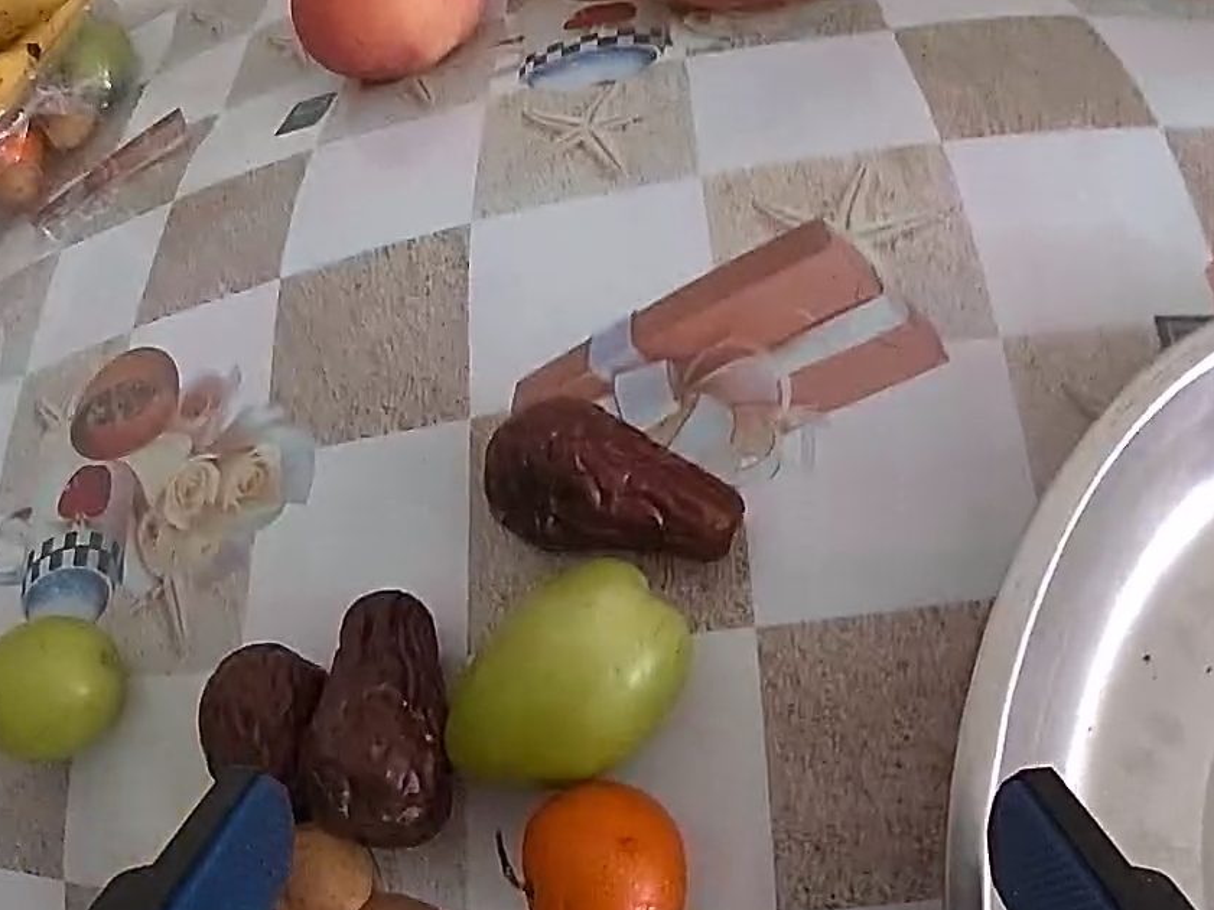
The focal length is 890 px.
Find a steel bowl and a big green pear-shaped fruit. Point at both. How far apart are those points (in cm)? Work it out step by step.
Steel bowl: pixel (1113, 549), depth ≈ 16.0 cm
Big green pear-shaped fruit: pixel (568, 675), depth ≈ 16.1 cm
Difference across the image ≈ 11.1 cm
Depth difference = 16.1 − 16.0 = 0.1 cm
Distance = √(difference across the image² + depth difference²) = √(11.1² + 0.1²) = 11.1 cm
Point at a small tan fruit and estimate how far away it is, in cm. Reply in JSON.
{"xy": [329, 874], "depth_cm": 17.1}
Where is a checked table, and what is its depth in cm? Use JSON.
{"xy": [611, 230], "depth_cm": 23.1}
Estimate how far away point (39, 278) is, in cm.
30.9
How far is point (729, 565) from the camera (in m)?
0.20
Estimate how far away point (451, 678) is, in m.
0.20
